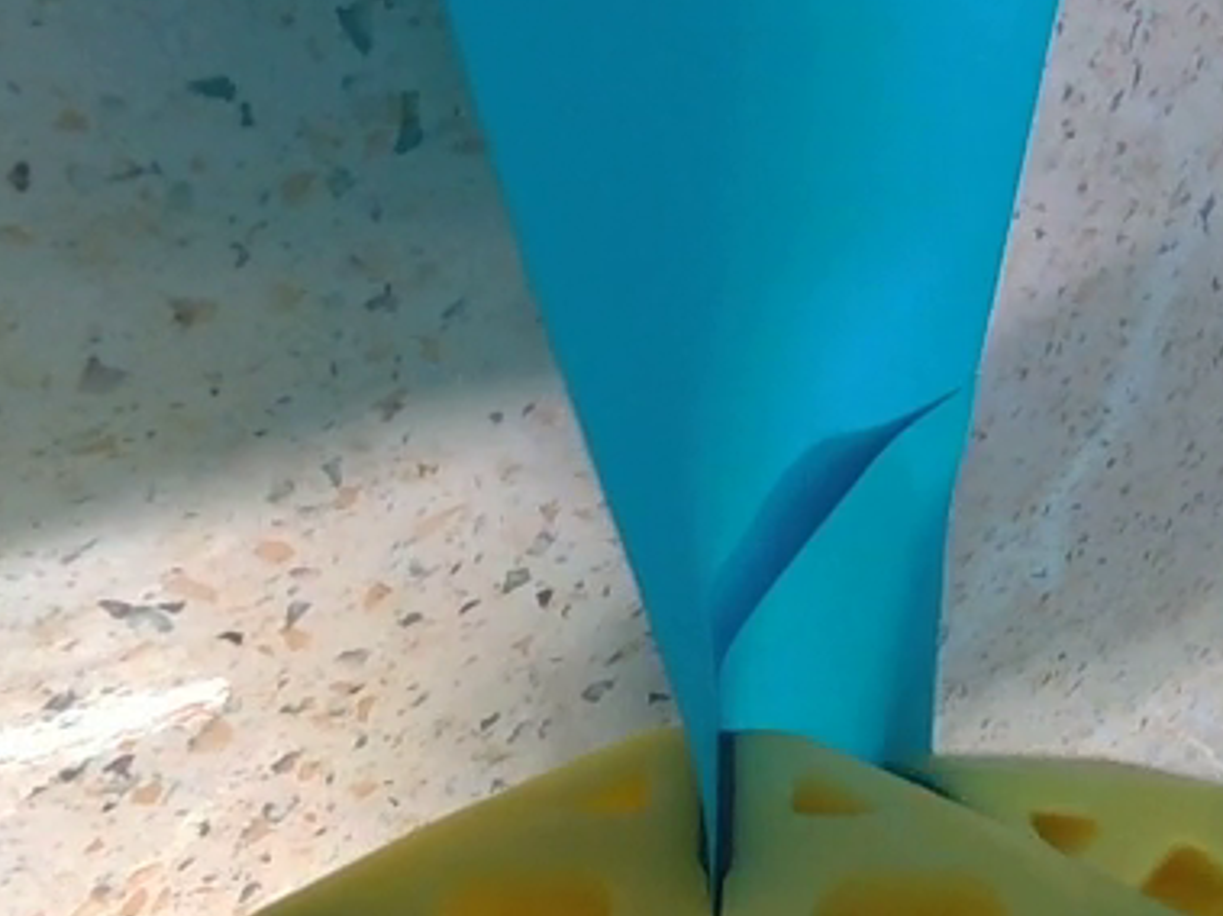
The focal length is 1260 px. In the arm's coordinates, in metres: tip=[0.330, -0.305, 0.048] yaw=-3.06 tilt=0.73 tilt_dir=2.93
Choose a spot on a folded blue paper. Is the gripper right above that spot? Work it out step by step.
Folded blue paper: at (737, 46)
Spot straight below the gripper: (461, 517)
Offset right in the image ≈ 0.028 m
Offset up in the image ≈ 0.040 m
Image right, in the arm's axes = (cos(yaw), sin(yaw)) = (cos(-3.06), sin(-3.06)) = (-0.997, -0.082)
Image up, in the arm's axes = (-sin(yaw), cos(yaw)) = (0.082, -0.997)
Move = offset right × image right + offset up × image up = 0.028 × (-0.997, -0.082) + 0.040 × (0.082, -0.997) = (-0.025, -0.042) m
New position = tip + move = (0.330, -0.305) + (-0.025, -0.042) = (0.305, -0.347) m
Distance to move = √((-0.025)² + (-0.042)²) = 0.049 m
Lined up (within 0.02 m)? 0.049 ≥ 0.02, so no
